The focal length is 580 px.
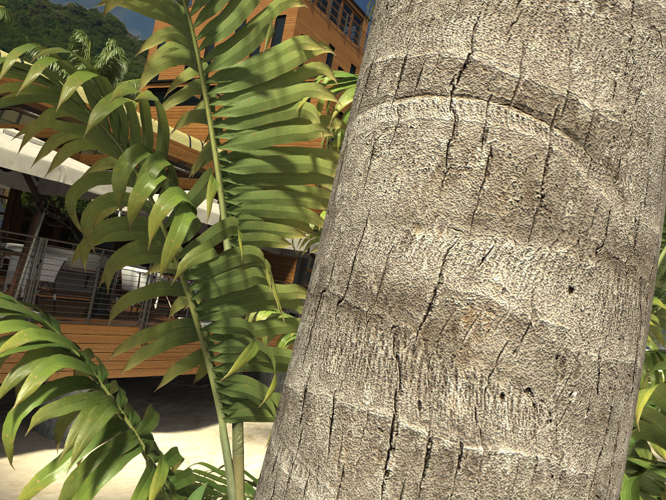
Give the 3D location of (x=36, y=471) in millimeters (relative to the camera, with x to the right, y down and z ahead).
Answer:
(-3458, 2713, 6731)

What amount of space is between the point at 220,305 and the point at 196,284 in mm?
107

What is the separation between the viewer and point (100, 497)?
6372 millimetres

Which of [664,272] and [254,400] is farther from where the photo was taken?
[664,272]

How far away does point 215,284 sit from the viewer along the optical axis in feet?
6.48

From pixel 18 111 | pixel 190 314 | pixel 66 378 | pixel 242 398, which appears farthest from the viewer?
pixel 190 314

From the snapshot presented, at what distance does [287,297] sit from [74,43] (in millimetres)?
38913

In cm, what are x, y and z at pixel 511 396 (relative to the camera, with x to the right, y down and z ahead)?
(16, 14, 52)

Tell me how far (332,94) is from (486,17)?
1.40 meters

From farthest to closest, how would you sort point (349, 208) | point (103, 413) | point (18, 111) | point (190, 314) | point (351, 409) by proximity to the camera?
point (190, 314) → point (18, 111) → point (103, 413) → point (349, 208) → point (351, 409)

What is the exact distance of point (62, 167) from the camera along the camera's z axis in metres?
6.83

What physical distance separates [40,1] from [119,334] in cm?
3382

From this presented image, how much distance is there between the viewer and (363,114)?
0.67 m

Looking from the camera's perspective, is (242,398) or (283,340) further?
(283,340)

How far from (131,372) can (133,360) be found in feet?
21.0

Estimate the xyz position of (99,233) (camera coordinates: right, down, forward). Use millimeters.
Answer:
(-846, -20, 2093)

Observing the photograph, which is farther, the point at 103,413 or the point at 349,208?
the point at 103,413

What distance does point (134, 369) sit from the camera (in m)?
8.16

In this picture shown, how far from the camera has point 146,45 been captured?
7.47 ft

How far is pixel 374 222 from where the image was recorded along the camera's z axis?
60cm

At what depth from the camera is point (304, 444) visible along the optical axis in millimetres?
596

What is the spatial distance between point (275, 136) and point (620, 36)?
1.55m

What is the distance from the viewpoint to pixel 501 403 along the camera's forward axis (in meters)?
0.52
